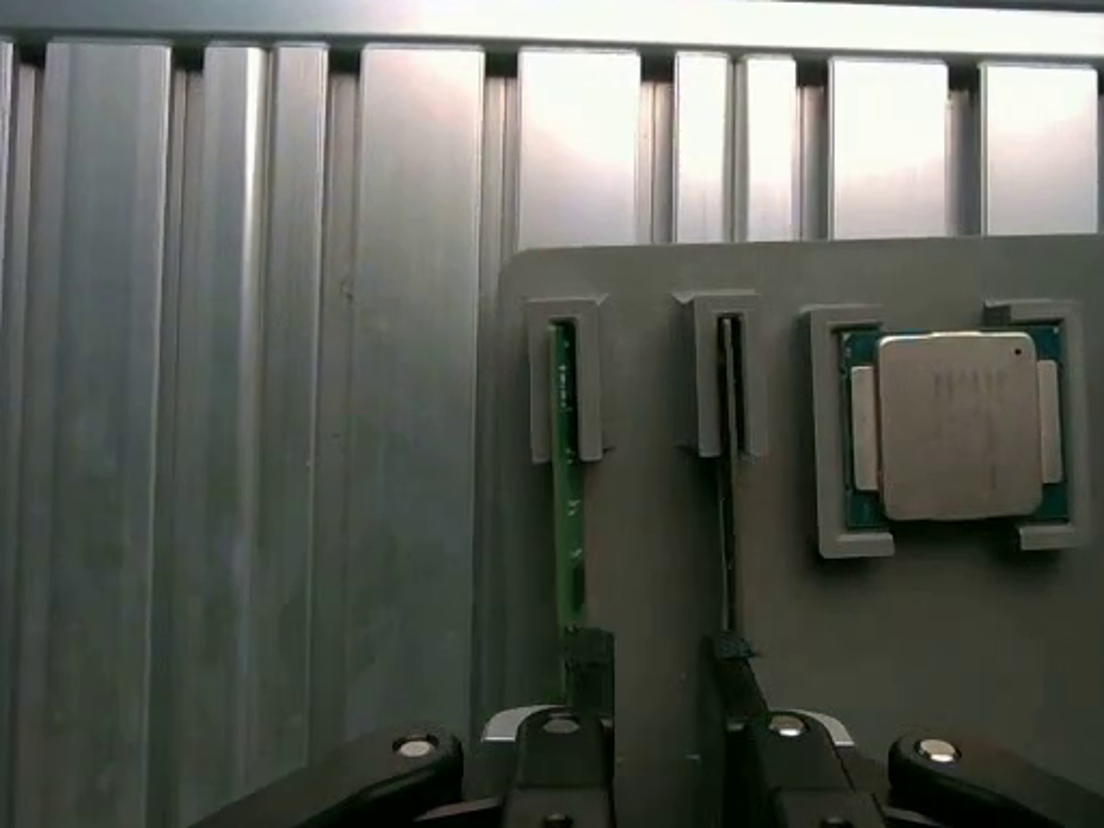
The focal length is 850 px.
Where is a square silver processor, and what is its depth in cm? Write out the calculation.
Location: (958, 391)
Endpoints: (959, 333), (959, 518)
Apparent size = 518 - 333 = 185 px
Actual size ≈ 4.2 cm
Distance from the camera = focal length × actual size / apparent size = 850 × 4.2 / 185 = 19.3 cm
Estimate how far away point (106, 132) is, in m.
0.216
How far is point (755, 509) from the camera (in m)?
0.205
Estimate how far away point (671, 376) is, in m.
0.207
